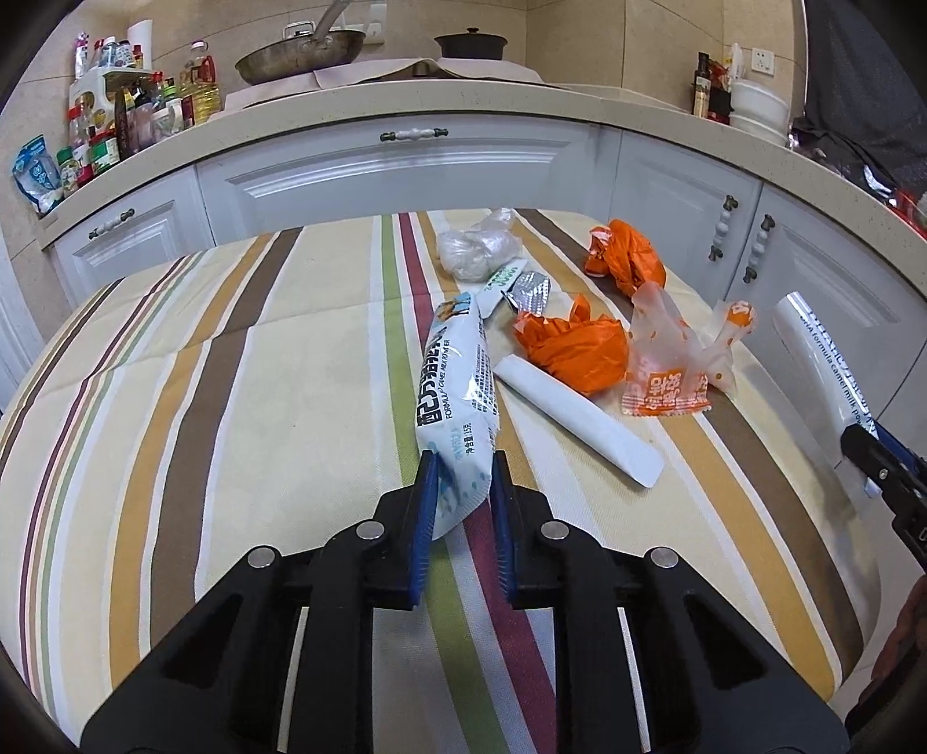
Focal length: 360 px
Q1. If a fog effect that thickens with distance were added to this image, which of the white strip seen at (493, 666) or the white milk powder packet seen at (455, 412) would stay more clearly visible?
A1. the white strip

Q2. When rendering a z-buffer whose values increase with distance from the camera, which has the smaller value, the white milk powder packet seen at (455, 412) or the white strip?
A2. the white strip

